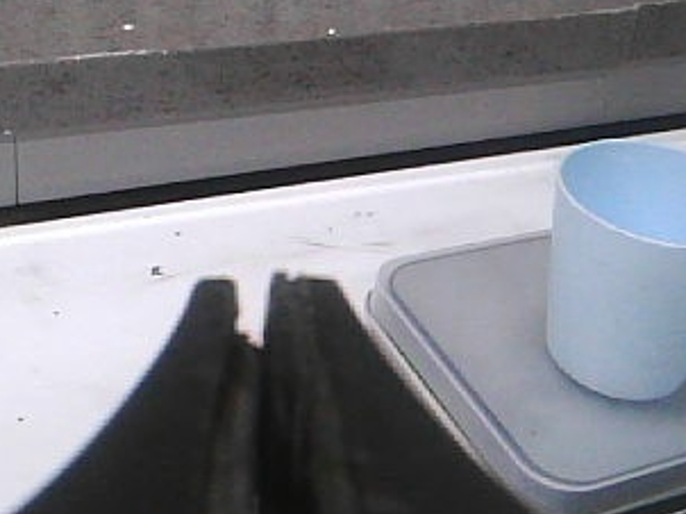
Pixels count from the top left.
<question>Distance of pixel x=116, y=230 from the lens?</question>
<answer>23.2 inches from the camera.</answer>
<question>How far is it from pixel x=507, y=440 over to pixel x=416, y=417?</question>
<answer>It comes to 14.0 inches.</answer>
<question>Estimate depth: pixel x=507, y=440.</question>
<answer>It's 17.2 inches away.</answer>
<question>How far does the camera sit from pixel x=584, y=42?</question>
<answer>Roughly 26.2 inches.</answer>
<question>If I'm looking through this camera, how far away is pixel x=78, y=305?</question>
<answer>It's 21.0 inches away.</answer>
